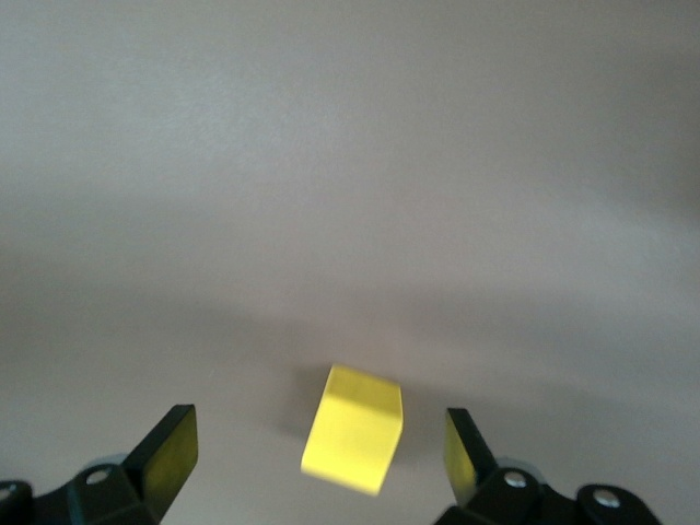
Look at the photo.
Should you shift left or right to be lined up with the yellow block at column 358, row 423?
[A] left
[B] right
B
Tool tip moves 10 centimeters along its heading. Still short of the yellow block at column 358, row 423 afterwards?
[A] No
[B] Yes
A
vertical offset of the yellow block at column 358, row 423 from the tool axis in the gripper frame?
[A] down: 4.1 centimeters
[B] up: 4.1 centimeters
A
